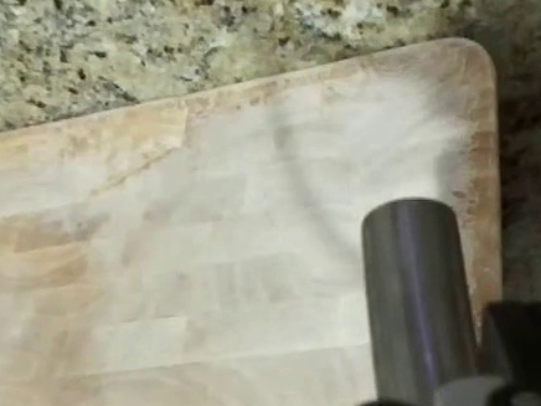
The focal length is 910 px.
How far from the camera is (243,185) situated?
457 mm

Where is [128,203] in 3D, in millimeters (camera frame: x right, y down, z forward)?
(-73, 1, 484)

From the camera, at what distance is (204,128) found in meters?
0.492

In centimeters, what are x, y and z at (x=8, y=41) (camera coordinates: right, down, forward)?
(-13.7, -8.4, 51.1)

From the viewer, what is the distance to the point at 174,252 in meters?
0.450

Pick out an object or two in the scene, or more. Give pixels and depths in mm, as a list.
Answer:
- wooden cutting board (165, 267): 447 mm

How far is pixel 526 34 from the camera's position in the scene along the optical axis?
0.446 m

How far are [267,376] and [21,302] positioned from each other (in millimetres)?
156

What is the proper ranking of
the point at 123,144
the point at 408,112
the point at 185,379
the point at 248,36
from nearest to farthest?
the point at 185,379, the point at 408,112, the point at 248,36, the point at 123,144

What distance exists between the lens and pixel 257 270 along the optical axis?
422 millimetres

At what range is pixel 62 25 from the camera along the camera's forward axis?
19.48 inches

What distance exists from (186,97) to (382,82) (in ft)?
0.381

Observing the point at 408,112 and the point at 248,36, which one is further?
the point at 248,36

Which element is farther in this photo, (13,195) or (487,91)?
(13,195)

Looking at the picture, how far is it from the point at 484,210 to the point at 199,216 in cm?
14.5

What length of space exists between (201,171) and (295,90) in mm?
64

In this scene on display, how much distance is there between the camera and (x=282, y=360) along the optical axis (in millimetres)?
387

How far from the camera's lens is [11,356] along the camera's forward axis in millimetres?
457
